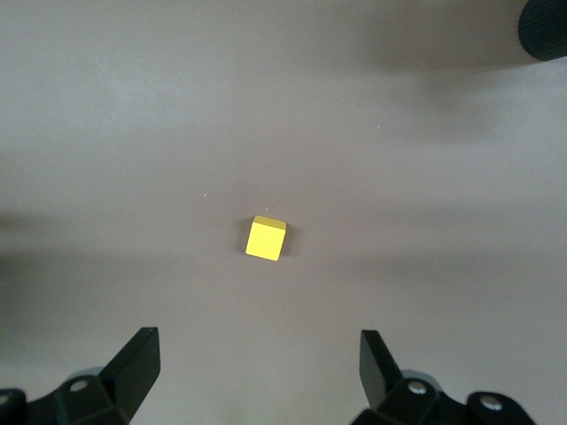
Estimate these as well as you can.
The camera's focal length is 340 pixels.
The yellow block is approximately 0.051m in width.
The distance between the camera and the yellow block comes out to 0.503m.
